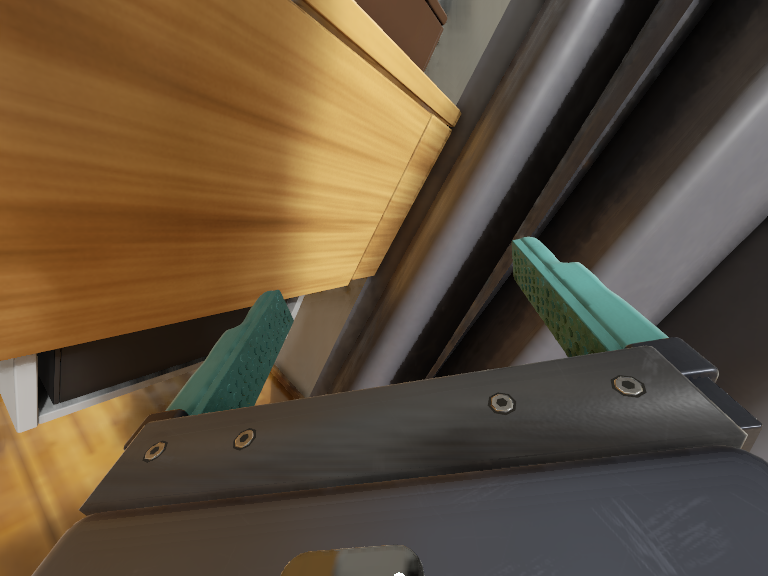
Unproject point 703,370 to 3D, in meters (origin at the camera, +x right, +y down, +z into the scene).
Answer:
(0.065, 0.017, 0.064)

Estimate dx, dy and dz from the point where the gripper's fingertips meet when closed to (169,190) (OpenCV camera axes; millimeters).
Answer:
(-121, -51, 18)

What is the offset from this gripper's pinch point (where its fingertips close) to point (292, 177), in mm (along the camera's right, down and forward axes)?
(-71, -78, 75)

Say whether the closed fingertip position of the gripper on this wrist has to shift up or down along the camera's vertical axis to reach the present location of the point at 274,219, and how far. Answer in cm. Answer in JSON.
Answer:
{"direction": "up", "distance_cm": 5.0}

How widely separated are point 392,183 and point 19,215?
26.9 centimetres

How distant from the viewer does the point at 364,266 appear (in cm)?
39.9

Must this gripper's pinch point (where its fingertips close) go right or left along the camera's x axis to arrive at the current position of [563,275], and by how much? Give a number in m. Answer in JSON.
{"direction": "right", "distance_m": 0.055}

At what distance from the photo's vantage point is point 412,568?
38 mm

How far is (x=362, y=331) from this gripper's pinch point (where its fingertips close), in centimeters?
30.8

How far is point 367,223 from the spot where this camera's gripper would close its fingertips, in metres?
0.203

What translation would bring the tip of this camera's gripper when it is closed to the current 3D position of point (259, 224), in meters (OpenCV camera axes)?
(-0.096, -0.044, 0.078)

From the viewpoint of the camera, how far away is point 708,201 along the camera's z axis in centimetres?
19.6

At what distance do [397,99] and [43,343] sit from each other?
28.4 cm

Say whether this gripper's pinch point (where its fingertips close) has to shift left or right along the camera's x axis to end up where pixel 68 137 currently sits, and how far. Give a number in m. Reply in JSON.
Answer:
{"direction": "left", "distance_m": 0.134}

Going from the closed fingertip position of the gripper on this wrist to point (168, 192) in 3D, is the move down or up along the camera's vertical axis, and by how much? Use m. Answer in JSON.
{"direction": "up", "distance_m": 0.050}

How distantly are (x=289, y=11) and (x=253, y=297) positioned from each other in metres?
0.199

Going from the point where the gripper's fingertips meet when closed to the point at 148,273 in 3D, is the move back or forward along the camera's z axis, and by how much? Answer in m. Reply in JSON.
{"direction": "forward", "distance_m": 0.037}

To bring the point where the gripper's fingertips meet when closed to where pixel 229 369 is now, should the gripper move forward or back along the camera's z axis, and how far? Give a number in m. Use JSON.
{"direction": "back", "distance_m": 0.044}

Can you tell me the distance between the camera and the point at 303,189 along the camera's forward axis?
0.796 ft

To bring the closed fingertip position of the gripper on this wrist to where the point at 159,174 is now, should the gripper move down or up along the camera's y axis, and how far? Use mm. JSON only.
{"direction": "up", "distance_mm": 56}
